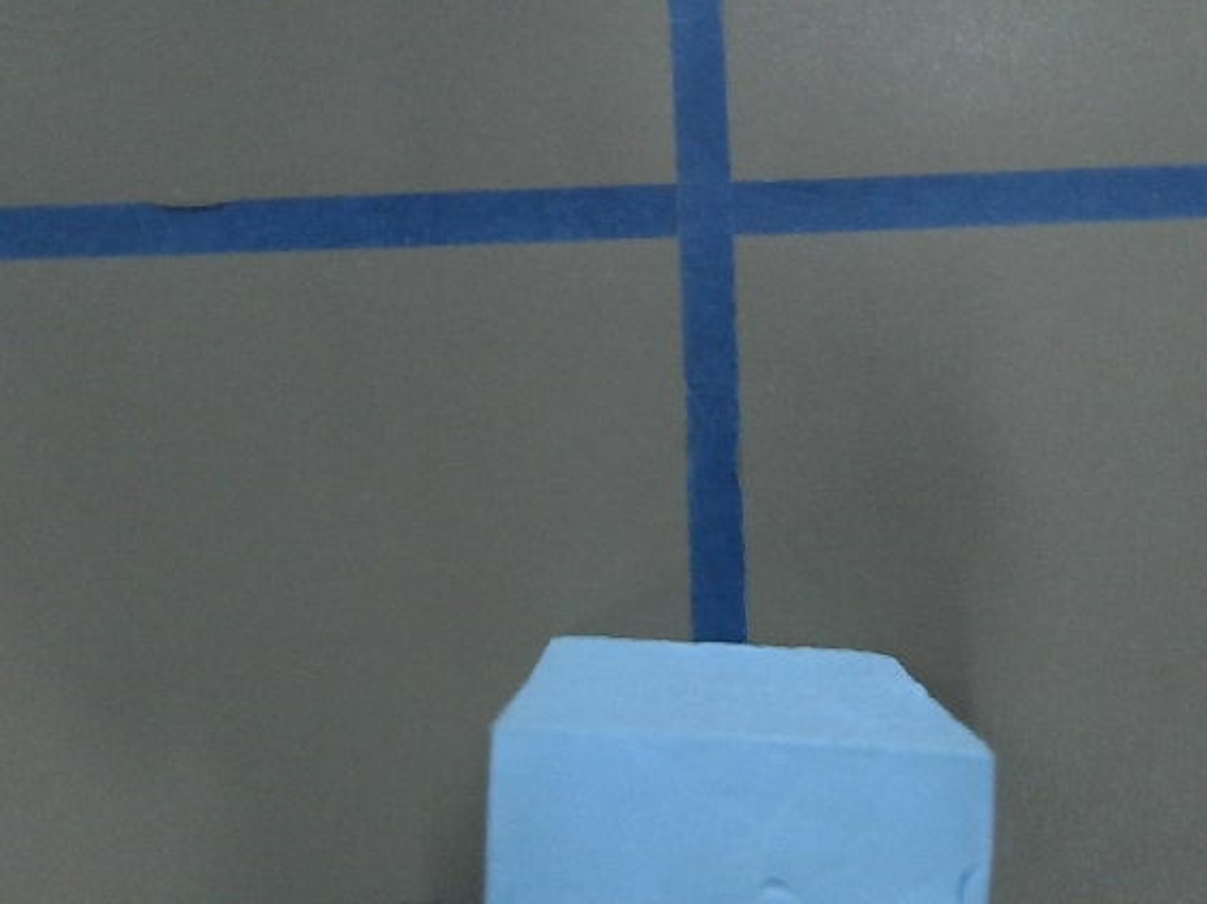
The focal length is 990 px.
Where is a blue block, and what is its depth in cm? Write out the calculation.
Pixel: (669, 774)
Edges: (492, 770), (993, 770)
Size in pixels = 993 - 492 = 501 px
True size: about 5.9 cm
Distance from the camera = focal length * true size / size in pixels = 990 * 5.9 / 501 = 11.7 cm
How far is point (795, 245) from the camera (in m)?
0.181
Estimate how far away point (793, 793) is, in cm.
11.7
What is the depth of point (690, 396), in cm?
18.0
